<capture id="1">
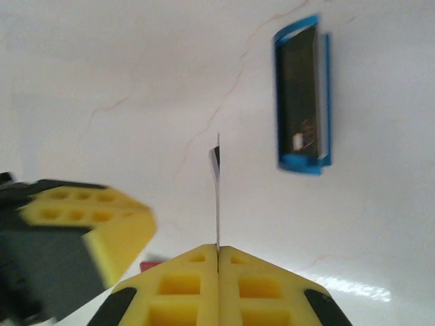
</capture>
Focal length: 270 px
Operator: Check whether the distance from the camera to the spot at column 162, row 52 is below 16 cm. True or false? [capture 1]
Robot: False
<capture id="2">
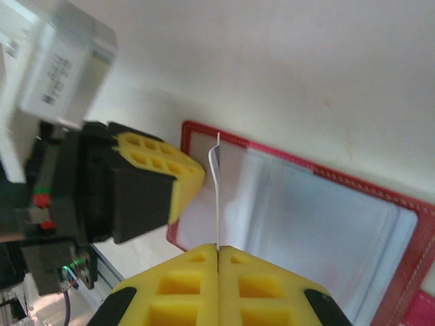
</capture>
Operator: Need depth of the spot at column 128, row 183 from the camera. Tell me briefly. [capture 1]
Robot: Close to 34.4 cm.
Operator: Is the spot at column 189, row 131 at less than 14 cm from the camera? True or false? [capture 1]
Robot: False
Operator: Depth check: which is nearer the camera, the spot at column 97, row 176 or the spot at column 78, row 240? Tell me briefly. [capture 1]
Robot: The spot at column 78, row 240, I think.
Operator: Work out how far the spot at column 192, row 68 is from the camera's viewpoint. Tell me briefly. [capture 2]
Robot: Somewhere near 18.5 cm.
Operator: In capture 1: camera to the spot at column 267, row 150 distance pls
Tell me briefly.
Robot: Estimated at 24.7 cm.
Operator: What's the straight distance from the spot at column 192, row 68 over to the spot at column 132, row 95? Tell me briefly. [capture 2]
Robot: Best guess: 7.9 cm.
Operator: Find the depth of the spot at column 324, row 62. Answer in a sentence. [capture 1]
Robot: It's 19.3 cm away.
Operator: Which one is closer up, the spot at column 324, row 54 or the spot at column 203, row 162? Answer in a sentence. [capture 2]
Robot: It looks like the spot at column 324, row 54 is nearer.
